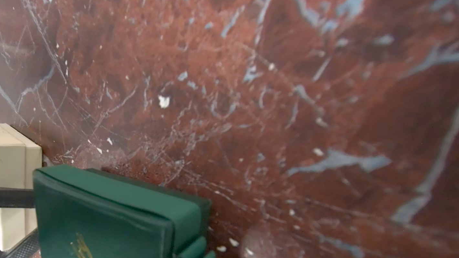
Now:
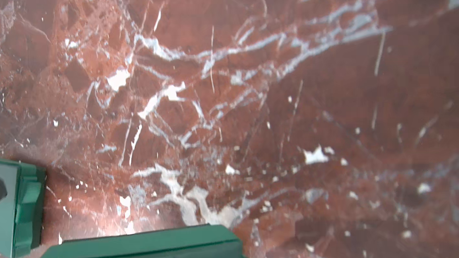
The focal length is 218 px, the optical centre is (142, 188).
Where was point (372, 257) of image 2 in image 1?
out of view
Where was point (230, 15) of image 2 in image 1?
out of view
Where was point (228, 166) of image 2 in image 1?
out of view
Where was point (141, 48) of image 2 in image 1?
out of view
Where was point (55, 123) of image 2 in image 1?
[163, 102]
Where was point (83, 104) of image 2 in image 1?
[245, 36]
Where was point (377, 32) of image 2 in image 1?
out of view
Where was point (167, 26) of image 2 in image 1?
out of view
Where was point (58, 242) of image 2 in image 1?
out of view
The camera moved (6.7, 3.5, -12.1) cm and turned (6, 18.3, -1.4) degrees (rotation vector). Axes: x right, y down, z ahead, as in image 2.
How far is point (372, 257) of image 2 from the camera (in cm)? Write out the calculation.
In image 1: out of view, so can't triangulate
Depth ≈ 12.9 cm
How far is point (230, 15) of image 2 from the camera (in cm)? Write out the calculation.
In image 1: out of view, so can't triangulate
Depth ≈ 15.4 cm
